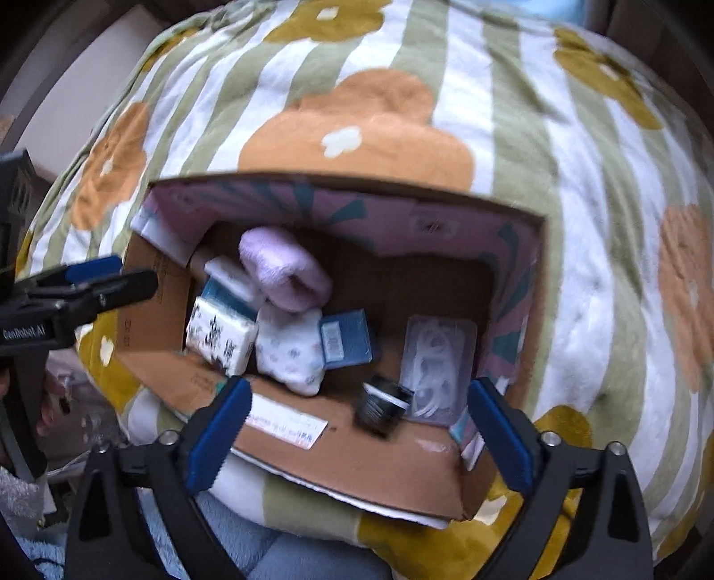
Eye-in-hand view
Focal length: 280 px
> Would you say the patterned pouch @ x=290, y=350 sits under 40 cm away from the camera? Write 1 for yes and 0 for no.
1
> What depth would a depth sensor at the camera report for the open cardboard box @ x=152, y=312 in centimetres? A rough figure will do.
21
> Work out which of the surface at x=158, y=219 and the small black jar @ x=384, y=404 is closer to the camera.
small black jar @ x=384, y=404
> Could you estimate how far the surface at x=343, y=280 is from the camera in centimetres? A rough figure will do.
22
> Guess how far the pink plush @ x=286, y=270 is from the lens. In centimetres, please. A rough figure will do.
16
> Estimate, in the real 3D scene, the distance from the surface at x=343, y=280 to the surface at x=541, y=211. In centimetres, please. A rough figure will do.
18
